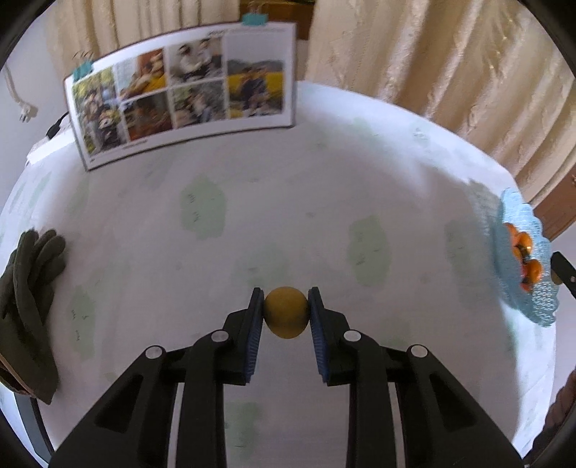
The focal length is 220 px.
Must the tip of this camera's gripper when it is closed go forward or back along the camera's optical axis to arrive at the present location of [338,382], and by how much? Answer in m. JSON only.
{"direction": "back", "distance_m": 0.069}

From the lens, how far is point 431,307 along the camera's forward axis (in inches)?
6.53

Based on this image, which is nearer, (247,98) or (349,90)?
(247,98)

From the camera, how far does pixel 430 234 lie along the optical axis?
205 millimetres

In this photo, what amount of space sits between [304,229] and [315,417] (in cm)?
15.4

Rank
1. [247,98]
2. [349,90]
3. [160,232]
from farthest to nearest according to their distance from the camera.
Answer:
1. [349,90]
2. [247,98]
3. [160,232]

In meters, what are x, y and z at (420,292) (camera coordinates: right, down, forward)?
(0.124, 0.051, 0.173)

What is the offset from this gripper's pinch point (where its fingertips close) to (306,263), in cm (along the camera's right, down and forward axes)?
(1.7, -1.4, 4.6)

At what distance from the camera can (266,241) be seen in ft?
0.599

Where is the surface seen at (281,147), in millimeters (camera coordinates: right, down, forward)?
(-5, -103, 240)

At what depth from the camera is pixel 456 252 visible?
198 millimetres

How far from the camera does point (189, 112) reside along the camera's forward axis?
0.212 m

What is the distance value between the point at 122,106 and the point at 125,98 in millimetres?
11

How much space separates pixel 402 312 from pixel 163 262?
205 millimetres

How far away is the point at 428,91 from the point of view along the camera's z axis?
384mm

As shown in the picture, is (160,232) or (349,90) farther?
(349,90)

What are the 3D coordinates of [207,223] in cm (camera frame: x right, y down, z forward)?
(-6.8, -1.2, 18.5)

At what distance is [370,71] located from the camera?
39.4 cm

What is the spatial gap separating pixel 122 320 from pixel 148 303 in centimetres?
3.1

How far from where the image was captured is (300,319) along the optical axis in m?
0.108

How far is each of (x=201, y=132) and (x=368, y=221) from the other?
21.6 centimetres

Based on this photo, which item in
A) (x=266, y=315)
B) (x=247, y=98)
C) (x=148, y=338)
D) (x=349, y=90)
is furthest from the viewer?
(x=349, y=90)

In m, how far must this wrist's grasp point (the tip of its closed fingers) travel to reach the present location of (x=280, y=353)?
0.049

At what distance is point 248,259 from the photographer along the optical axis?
0.173 meters

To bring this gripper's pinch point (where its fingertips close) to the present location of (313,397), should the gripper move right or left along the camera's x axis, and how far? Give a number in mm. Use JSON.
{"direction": "right", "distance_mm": 20}

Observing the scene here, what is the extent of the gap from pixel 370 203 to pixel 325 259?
82 millimetres

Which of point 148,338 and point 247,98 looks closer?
point 148,338
